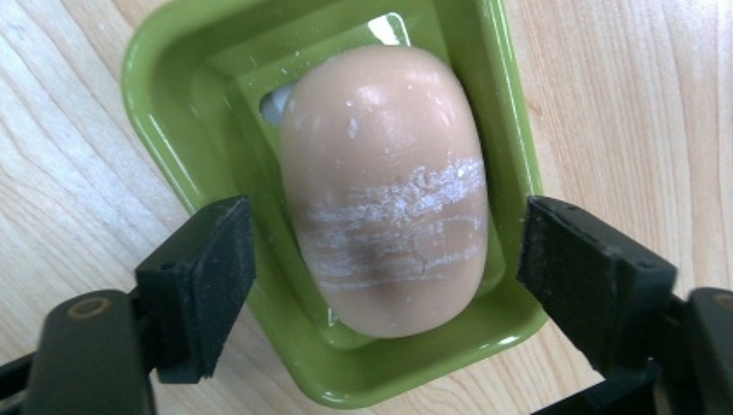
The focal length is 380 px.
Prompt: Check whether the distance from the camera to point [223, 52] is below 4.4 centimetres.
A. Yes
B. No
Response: B.

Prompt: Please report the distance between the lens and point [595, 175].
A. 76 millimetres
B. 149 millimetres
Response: B.

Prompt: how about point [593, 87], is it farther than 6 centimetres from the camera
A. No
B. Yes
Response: B.

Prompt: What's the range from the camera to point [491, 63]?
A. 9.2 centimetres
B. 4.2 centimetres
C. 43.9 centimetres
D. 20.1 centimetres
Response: A.

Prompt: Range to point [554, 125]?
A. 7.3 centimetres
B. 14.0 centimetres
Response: B.

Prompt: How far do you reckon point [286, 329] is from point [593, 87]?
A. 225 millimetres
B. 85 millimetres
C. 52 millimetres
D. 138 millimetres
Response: D.

